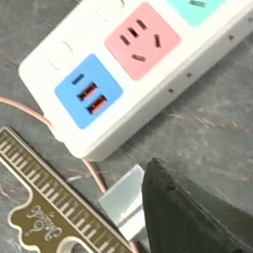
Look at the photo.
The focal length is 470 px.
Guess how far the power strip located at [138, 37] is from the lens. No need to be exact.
approximately 27 centimetres
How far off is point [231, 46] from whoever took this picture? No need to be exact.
approximately 27 centimetres
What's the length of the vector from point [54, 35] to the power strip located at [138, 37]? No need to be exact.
approximately 6 centimetres
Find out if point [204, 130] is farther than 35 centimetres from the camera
no
